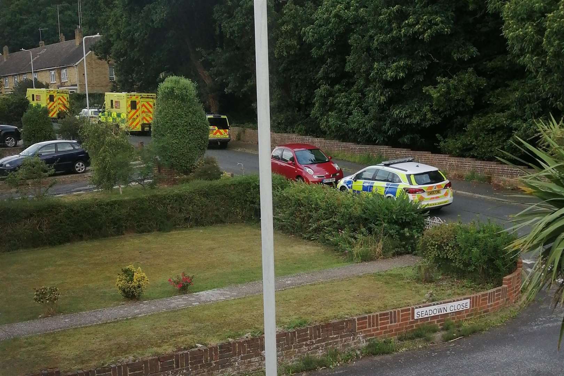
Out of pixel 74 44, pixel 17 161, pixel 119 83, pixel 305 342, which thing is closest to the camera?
pixel 305 342

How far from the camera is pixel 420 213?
1259 centimetres

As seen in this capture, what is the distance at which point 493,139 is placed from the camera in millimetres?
22344

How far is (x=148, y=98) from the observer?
26031 millimetres

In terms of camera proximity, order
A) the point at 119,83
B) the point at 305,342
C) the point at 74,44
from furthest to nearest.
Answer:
the point at 119,83, the point at 74,44, the point at 305,342

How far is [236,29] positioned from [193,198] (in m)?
5.11

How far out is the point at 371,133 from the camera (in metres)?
26.4

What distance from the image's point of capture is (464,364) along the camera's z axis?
7289 mm

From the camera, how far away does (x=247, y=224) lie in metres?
15.9

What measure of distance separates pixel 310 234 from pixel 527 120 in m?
11.3

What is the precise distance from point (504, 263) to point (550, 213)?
5311 millimetres

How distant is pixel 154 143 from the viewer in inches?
743

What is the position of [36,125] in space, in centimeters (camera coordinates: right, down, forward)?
(-876, -222, 2006)

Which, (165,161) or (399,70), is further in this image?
(399,70)

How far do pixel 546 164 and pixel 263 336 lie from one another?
394 cm

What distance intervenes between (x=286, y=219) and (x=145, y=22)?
898 centimetres

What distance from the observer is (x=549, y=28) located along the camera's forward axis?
56.3ft

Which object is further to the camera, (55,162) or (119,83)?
(119,83)

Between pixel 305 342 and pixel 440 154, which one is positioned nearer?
pixel 305 342

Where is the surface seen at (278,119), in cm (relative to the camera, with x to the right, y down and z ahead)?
(-18, -346, 2833)

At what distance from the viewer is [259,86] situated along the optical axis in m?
4.84

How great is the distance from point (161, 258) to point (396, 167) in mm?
7209

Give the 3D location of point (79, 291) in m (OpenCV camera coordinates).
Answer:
(-3.65, 1.87, 10.14)
